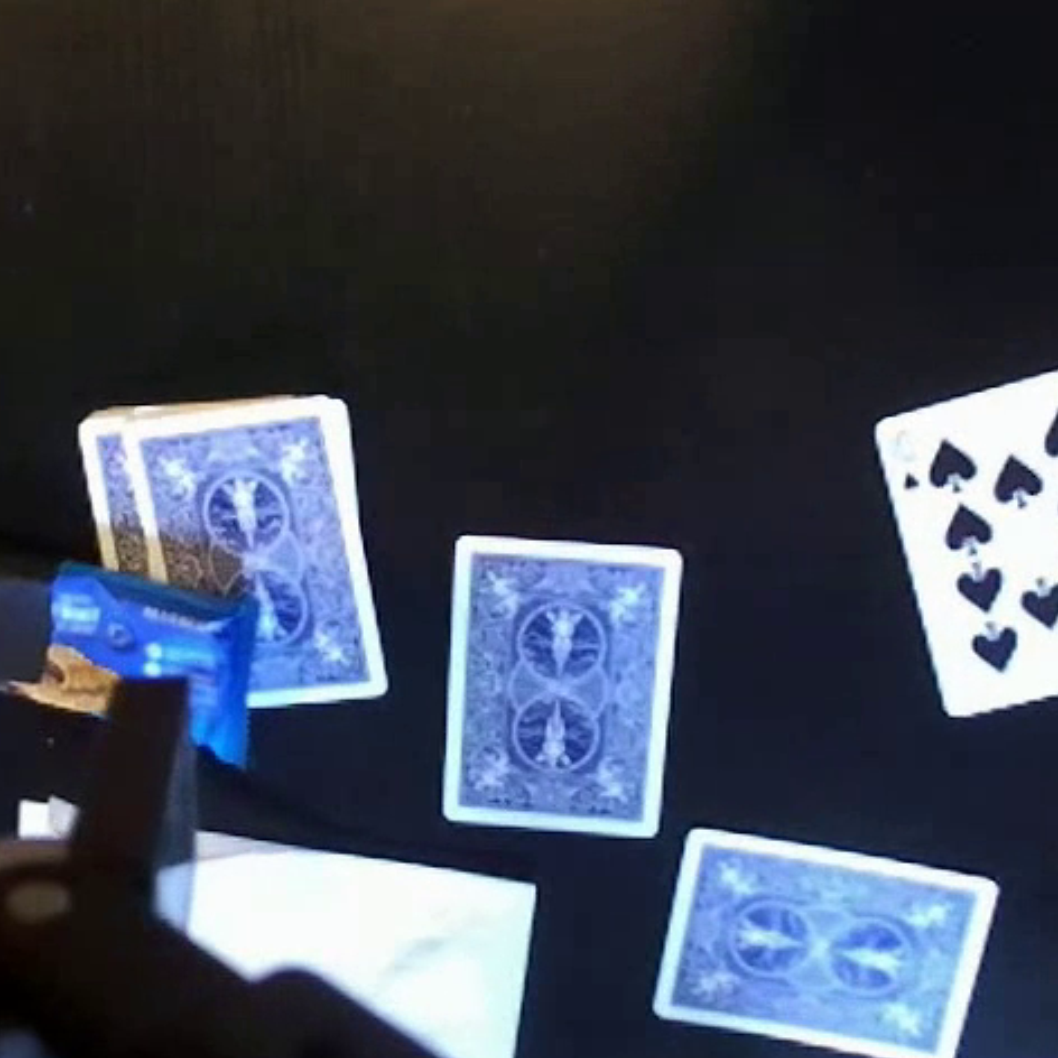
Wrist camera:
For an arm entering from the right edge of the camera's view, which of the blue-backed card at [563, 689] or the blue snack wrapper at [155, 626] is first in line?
the blue-backed card
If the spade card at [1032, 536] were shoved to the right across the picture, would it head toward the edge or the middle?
the edge
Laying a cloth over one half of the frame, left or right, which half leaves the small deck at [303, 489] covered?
left
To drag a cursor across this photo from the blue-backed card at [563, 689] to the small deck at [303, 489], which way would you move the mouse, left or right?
left
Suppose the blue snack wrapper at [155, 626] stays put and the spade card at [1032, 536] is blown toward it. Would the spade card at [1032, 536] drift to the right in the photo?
no
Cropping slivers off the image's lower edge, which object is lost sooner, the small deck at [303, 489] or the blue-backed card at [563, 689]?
the blue-backed card
